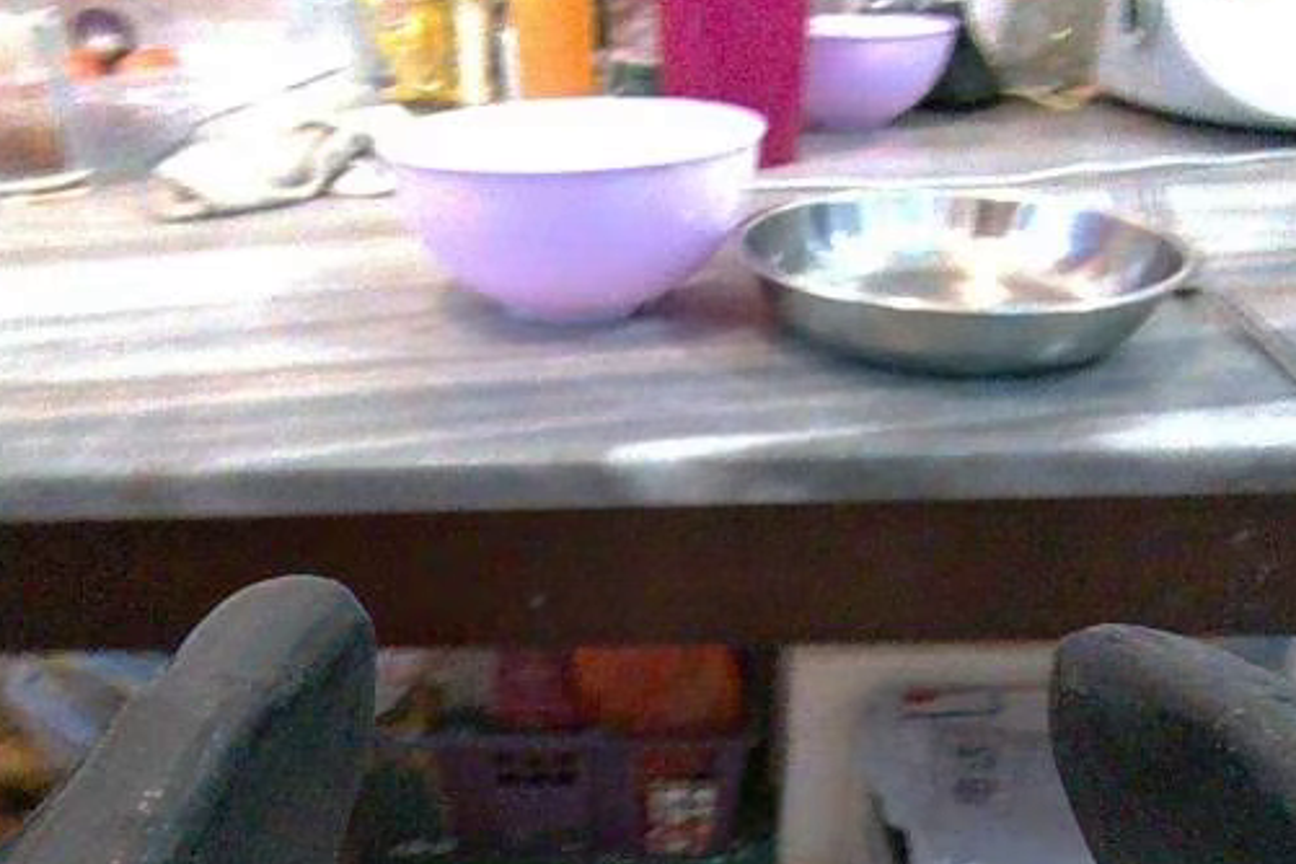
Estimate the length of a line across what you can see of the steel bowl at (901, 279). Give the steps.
Physical size ~ 12.9 cm
Endpoints: (751, 268), (1161, 299)
Apparent size = sqrt((1161 - 751)**2 + (299 - 268)**2) = 411 px
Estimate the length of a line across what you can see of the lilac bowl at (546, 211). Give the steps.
Physical size ~ 12.1 cm
Endpoints: (408, 219), (744, 202)
Apparent size = sqrt((744 - 408)**2 + (219 - 202)**2) = 336 px
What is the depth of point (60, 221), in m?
0.557
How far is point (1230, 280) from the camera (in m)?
0.415
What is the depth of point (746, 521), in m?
0.314
